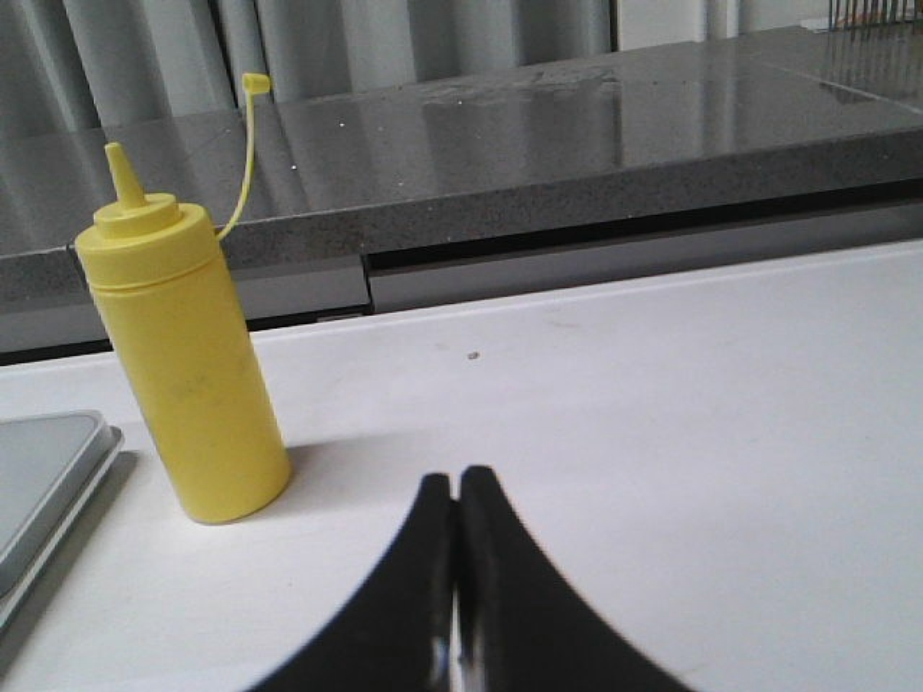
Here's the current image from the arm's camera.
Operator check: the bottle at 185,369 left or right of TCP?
left

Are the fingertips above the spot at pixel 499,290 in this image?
no

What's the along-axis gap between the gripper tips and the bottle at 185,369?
about 207 millimeters

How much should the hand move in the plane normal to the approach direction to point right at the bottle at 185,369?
left by 132 millimeters and down by 64 millimeters

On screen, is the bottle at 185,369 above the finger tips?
yes

